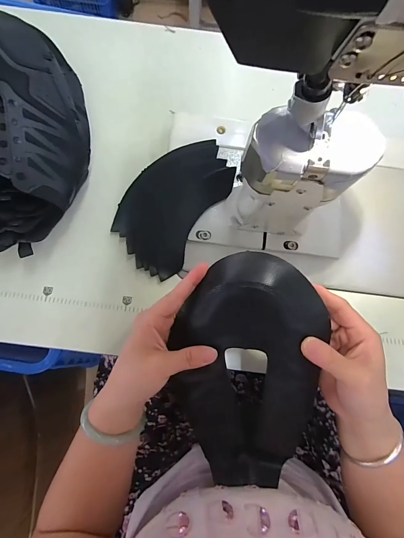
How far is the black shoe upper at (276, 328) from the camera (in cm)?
29.2
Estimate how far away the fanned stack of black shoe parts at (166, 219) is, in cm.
38.5
